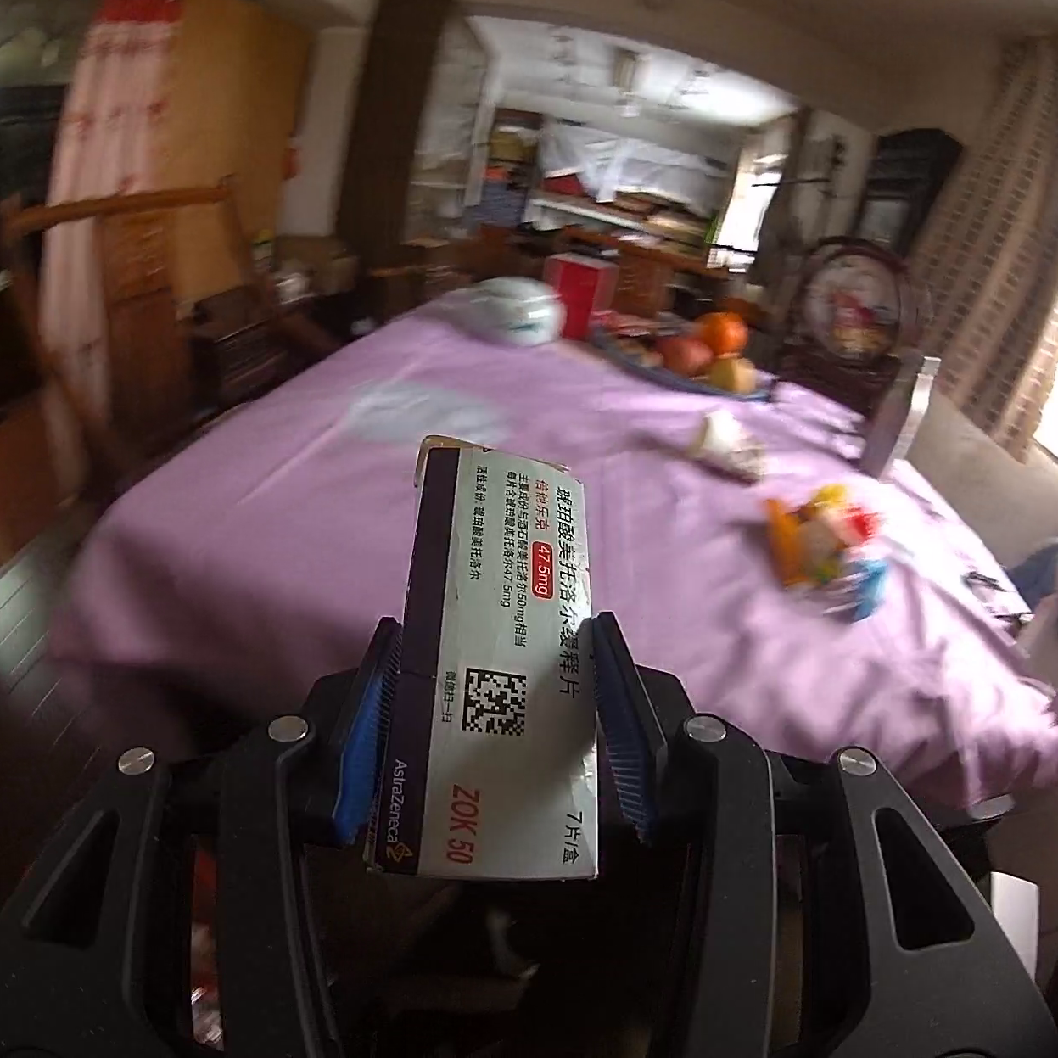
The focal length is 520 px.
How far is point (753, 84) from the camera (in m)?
2.45
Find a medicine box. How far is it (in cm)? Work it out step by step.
Position in the image: (498, 652)
Edge pixels: (400, 654), (593, 675)
Apparent span = sqrt((593 - 400)^2 + (675 - 654)^2) = 194 px
Physical span: about 4.4 cm
Distance from the camera = focal length * physical span / apparent span = 520 * 4.4 / 194 = 11.8 cm
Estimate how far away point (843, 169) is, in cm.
187.7
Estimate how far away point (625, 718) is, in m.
0.09
